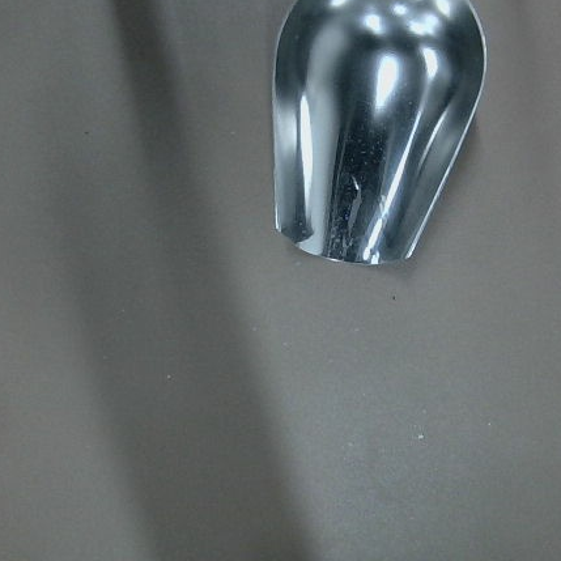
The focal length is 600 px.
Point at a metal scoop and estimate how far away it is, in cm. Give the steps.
Location: (374, 117)
Edge pixels: (273, 99), (479, 99)
Size in the image = 479 - 273 = 206 px
Actual size: about 10.0 cm
Distance from the camera = focal length * actual size / size in the image = 600 * 10.0 / 206 = 29.1 cm
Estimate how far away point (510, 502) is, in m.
0.337
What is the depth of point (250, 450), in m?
0.335
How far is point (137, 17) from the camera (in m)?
0.313
